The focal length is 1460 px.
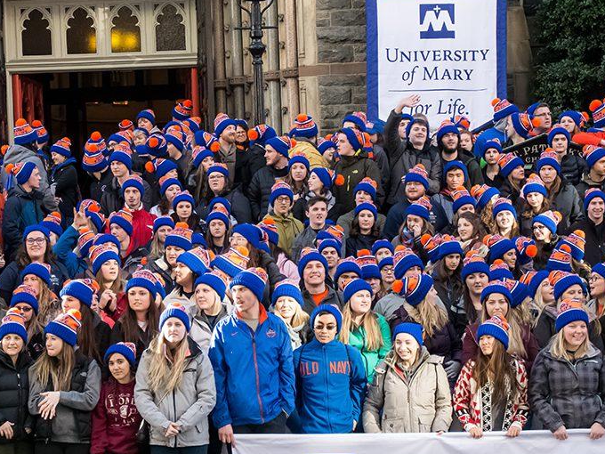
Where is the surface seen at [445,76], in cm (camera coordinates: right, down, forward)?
(159, -168, 1643)

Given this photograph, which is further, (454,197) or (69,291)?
(454,197)

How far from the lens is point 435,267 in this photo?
11.6 m

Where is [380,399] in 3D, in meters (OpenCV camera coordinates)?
(0.53, 1.19, 10.10)

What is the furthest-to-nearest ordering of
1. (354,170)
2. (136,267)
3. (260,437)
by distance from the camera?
1. (354,170)
2. (136,267)
3. (260,437)

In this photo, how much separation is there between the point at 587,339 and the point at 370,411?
155 cm

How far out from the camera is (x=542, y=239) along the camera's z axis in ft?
39.9

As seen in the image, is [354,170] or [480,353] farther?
[354,170]

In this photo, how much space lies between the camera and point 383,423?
1008 centimetres

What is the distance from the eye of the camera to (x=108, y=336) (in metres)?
10.2

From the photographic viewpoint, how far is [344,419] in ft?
32.6

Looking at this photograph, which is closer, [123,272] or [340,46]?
[123,272]

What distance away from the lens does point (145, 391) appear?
9607mm

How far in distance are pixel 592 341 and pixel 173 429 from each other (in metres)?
3.00

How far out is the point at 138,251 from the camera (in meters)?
12.3

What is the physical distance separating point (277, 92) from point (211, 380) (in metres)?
8.93

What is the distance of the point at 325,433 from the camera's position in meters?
9.91

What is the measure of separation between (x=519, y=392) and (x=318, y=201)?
122 inches

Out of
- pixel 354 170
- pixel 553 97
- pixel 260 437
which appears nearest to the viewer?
pixel 260 437

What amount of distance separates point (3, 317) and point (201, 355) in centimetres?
160

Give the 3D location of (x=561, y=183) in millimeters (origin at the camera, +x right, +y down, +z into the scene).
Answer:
(2359, -393, 13477)

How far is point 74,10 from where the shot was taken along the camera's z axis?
19.5 m

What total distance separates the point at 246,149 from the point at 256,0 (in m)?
1.55
